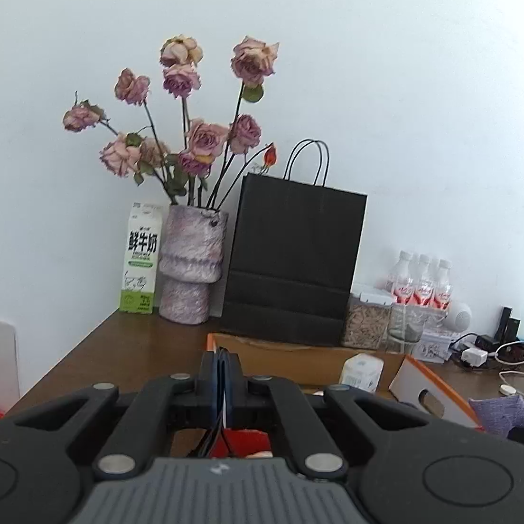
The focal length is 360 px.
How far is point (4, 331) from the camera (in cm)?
87.9
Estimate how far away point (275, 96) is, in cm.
74.0
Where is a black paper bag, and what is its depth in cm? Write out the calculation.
Position in the image: (296, 232)
Edge pixels: (232, 251), (353, 272)
Span in pixels = √((353 - 232)² + (272 - 251)²) = 123 px
True span ≈ 24.8 cm
Distance = focal length × true span / span in pixels = 360 × 24.8 / 123 = 72.6 cm
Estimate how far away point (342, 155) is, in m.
0.754
